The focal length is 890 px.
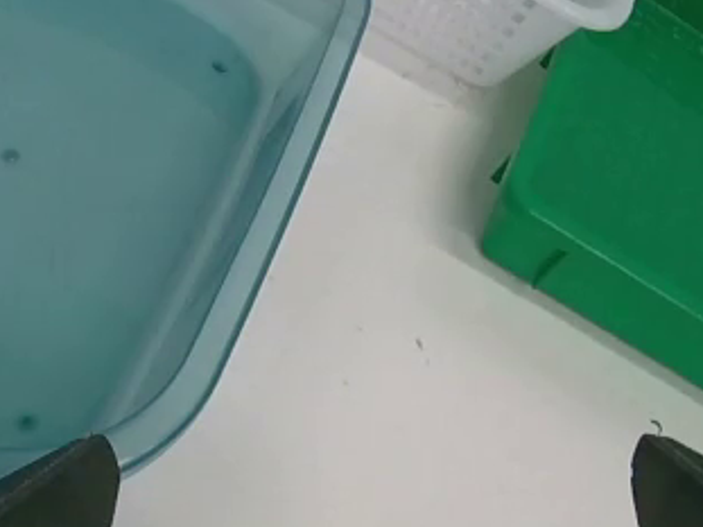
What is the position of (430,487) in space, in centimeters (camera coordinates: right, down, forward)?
(3.6, 10.8, 41.9)

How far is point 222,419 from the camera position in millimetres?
400

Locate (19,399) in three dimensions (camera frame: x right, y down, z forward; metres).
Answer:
(-0.141, 0.058, 0.370)

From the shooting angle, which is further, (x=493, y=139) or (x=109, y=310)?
(x=493, y=139)

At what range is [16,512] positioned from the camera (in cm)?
10.8

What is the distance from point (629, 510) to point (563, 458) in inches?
1.78

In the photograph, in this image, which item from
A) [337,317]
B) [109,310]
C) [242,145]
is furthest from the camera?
[242,145]

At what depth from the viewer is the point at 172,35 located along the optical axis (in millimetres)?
516

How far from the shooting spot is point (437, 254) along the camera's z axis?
0.50m

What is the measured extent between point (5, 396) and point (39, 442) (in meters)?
0.02

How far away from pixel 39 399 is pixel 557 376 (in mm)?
272

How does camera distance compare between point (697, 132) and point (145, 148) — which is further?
point (697, 132)

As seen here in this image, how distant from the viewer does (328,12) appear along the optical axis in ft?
1.55

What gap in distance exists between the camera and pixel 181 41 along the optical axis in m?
0.52

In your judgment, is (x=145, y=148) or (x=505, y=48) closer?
(x=145, y=148)

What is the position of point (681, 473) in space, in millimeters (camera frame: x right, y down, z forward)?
(47, 30, 124)

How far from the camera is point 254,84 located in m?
0.52

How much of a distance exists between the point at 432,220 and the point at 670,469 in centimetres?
39.2

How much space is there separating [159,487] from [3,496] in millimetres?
273

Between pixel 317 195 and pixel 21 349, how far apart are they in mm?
182

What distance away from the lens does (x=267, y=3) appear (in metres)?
0.52

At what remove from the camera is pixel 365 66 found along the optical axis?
1.861ft

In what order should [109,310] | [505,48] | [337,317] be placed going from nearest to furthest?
[109,310] → [337,317] → [505,48]
